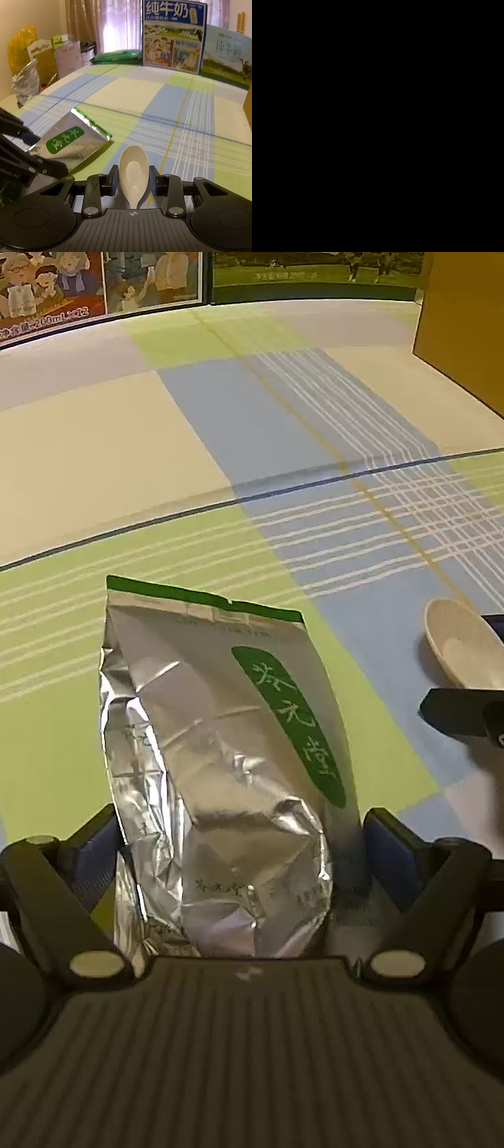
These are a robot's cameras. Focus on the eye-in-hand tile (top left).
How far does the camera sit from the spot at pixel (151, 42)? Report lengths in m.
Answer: 0.459 meters
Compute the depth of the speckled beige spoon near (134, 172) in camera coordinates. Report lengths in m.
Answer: 0.140 meters
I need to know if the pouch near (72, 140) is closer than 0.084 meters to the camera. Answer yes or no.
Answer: No
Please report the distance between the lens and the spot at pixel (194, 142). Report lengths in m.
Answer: 0.217 meters
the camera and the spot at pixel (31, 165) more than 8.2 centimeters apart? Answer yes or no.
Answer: Yes
